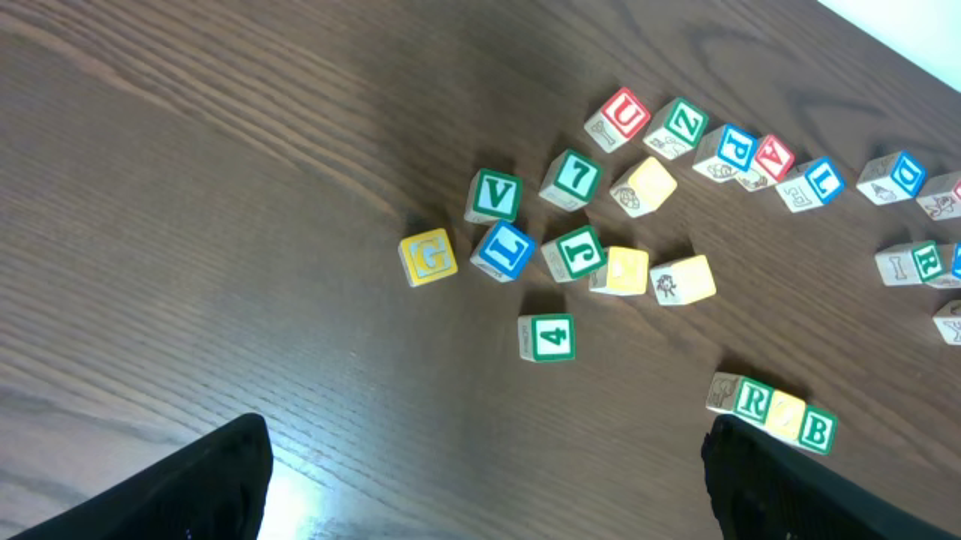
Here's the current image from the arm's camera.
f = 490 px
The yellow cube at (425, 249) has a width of 3.2 cm.
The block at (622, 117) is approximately 4.1 cm in width.
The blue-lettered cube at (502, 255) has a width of 3.3 cm.
